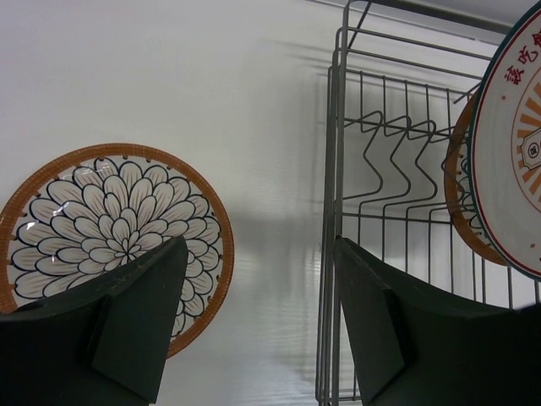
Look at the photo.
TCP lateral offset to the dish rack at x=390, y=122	right 152 millimetres
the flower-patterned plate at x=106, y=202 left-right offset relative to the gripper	left 156 millimetres
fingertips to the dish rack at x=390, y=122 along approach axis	255 millimetres
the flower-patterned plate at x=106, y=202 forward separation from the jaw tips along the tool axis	128 millimetres
